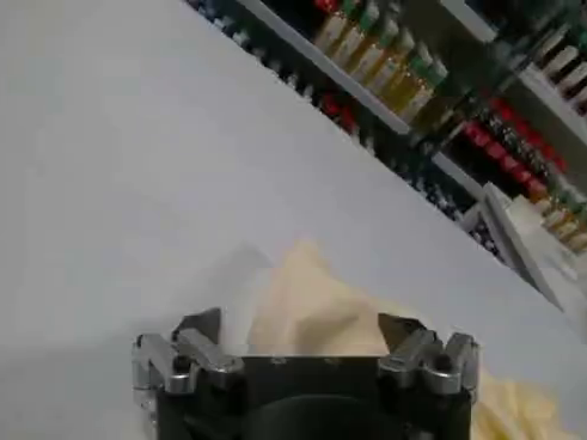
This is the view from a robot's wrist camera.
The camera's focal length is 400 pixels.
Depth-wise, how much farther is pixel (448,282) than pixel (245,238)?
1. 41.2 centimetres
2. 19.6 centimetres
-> 2.
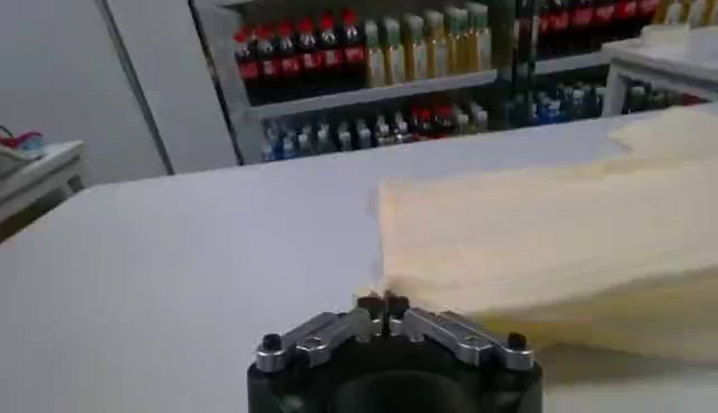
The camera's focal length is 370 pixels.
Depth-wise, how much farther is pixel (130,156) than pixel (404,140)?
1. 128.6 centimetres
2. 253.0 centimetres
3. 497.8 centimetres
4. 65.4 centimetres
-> 4.
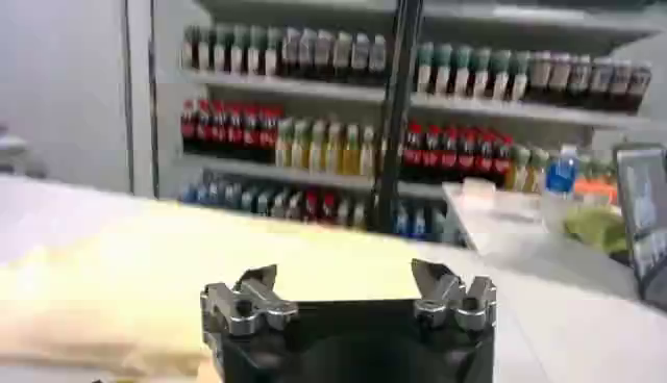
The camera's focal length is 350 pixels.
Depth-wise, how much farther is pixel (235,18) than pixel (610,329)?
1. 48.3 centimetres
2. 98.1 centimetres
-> 2.
